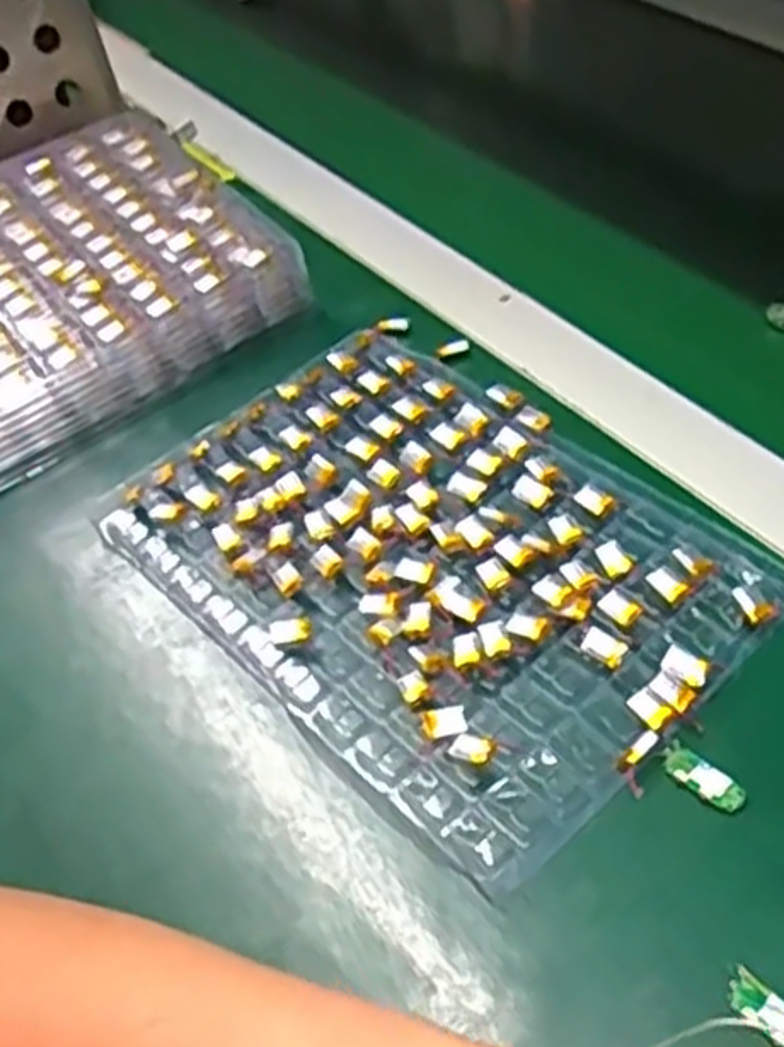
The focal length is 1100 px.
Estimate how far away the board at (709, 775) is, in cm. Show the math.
Endpoints: (664, 753), (743, 806)
True span: about 3.2 cm
Span in pixels = sqrt((743 - 664)^2 + (806 - 753)^2) = 95 px
Depth = focal length * true span / span in pixels = 1100 * 3.2 / 95 = 37.1 cm
